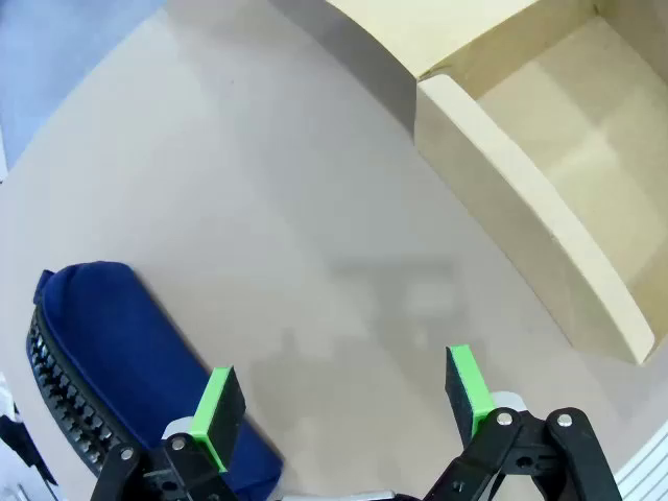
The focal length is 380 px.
> Could you figure out which of the pouch at x=116, y=355 and the spot at x=579, y=466 is farther away?
The pouch at x=116, y=355.
> Could you figure out which of the spot at x=375, y=485 and the box wall at x=511, y=208 is farther away?
The spot at x=375, y=485.
> Could you figure out which of the spot at x=151, y=351 and the spot at x=264, y=63 is farther away?
The spot at x=264, y=63.
